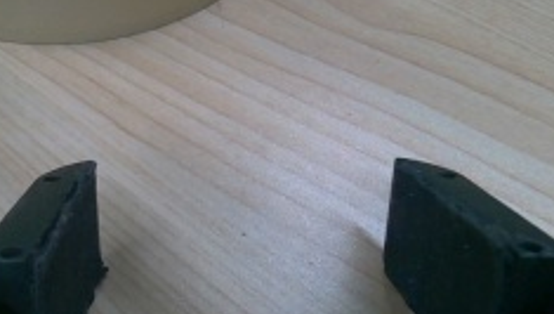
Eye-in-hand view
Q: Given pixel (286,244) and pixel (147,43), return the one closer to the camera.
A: pixel (286,244)
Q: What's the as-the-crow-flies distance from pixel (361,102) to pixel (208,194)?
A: approximately 1.8 inches
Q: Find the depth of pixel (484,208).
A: approximately 3.1 inches
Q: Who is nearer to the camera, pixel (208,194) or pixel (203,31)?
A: pixel (208,194)
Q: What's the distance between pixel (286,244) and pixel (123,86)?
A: approximately 2.2 inches
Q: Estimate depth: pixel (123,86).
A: approximately 5.0 inches
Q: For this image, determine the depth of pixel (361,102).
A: approximately 5.2 inches
